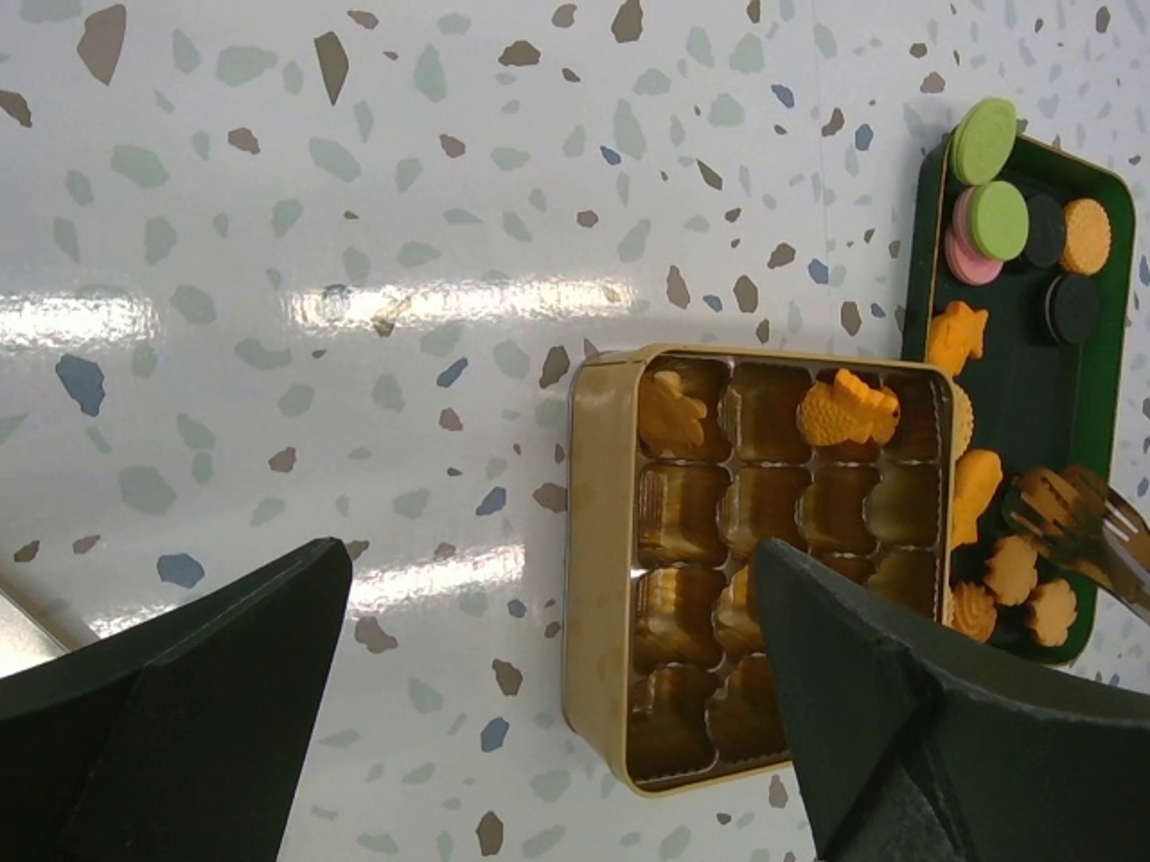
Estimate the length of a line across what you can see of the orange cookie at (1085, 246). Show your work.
Physical size ≈ 4.7 cm
Edge pixels: (1084, 274), (1089, 200)
Size in pixels = √((1089 - 1084)² + (274 - 200)²) = 74 px
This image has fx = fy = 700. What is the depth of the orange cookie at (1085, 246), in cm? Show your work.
Distance from the camera = focal length · physical size / size in pixels = 700 · 4.7 / 74 = 44.5 cm
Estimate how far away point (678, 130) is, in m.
0.331
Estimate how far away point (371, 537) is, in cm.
28.1
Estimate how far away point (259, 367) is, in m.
0.261
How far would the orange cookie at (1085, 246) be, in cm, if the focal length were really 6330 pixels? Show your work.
Distance from the camera = focal length · physical size / size in pixels = 6330 · 4.7 / 74 = 402.0 cm
